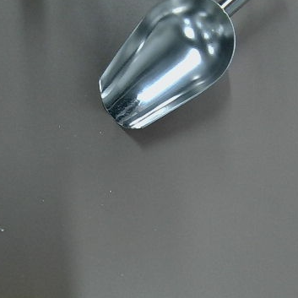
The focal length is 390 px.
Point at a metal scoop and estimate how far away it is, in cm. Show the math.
Pixel: (168, 57)
Edge pixels: (155, 6), (215, 81)
Size in the image = sqrt((215 - 155)^2 + (81 - 6)^2) = 96 px
Physical size ≈ 9.6 cm
Distance from the camera = focal length * physical size / size in the image = 390 * 9.6 / 96 = 39.0 cm
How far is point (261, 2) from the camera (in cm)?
41.8
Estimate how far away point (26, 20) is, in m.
0.418
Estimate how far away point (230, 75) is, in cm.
41.2
